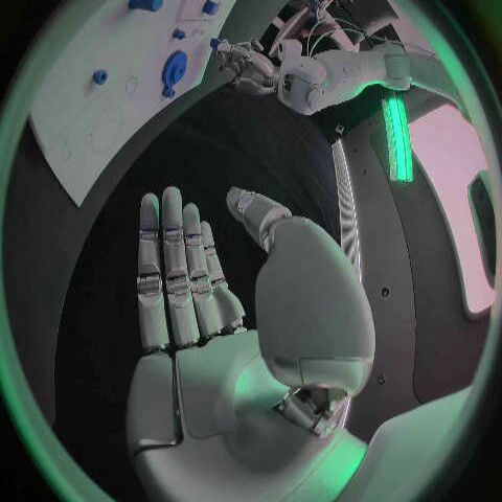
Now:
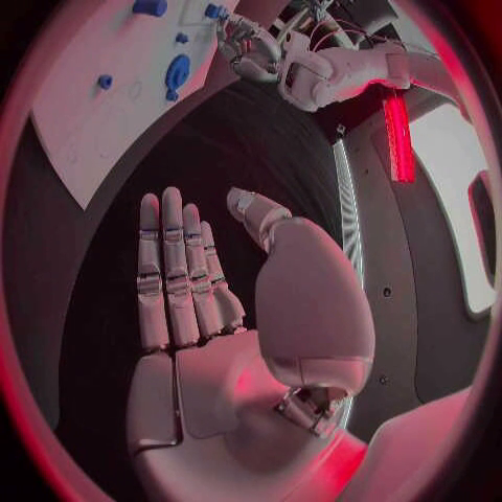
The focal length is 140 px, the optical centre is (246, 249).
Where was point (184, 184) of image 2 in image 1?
[183, 184]
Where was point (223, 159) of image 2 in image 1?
[220, 157]
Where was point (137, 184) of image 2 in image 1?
[133, 182]
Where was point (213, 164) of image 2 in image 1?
[211, 162]
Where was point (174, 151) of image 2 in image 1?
[170, 148]
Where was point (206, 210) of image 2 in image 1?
[206, 210]
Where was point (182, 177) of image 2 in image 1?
[181, 176]
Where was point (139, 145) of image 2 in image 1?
[135, 143]
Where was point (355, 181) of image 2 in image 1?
[353, 180]
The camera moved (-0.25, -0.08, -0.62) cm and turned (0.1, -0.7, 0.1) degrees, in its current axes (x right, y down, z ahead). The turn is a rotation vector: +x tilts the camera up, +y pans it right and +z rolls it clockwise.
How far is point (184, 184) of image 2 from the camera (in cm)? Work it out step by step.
Same point in image 1: (183, 184)
Lens distortion: too large to triangulate
Depth ≈ 31.1 cm
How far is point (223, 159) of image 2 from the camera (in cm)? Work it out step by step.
Same point in image 1: (220, 157)
Lens distortion: too large to triangulate
Depth ≈ 39.3 cm
